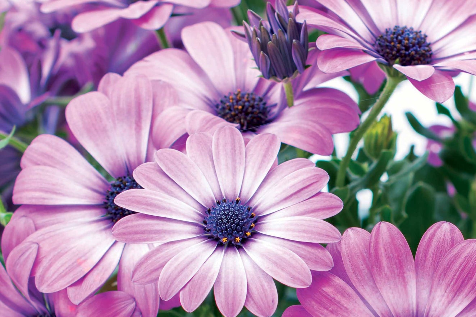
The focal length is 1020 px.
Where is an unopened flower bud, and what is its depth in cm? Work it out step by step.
Position in the image: (278, 41)
Endpoints: (270, 3), (285, 78)
Size in pixels = √((285 - 270)² + (78 - 3)²) = 76 px
Actual size ≈ 1.9 cm
Distance from the camera = focal length × actual size / size in pixels = 1020 × 1.9 / 76 = 25.5 cm
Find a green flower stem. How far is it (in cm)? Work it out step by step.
Position in the image: (365, 124)
Endpoints: (334, 185), (398, 73)
Size in pixels = √((398 - 334)² + (185 - 73)²) = 129 px
Actual size ≈ 3.4 cm
Distance from the camera = focal length × actual size / size in pixels = 1020 × 3.4 / 129 = 26.9 cm
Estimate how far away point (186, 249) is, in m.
0.23
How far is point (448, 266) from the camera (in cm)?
23.7
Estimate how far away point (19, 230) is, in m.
0.25
